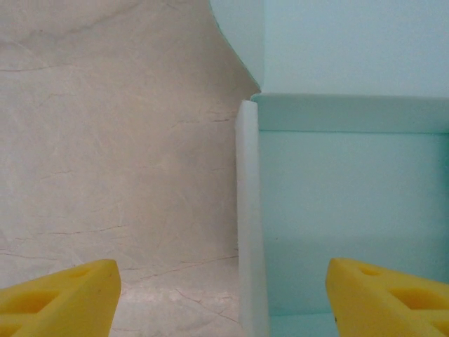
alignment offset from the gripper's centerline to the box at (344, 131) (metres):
0.072 to the right and 0.022 up
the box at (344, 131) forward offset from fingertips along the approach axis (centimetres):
8.6
